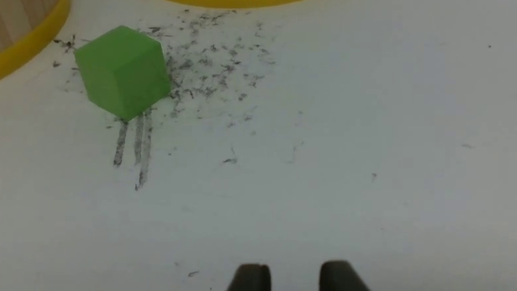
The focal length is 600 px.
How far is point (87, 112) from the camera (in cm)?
34.4
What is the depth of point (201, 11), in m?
0.420
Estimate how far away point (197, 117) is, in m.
0.335
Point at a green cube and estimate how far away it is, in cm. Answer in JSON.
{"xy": [121, 66], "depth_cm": 31.7}
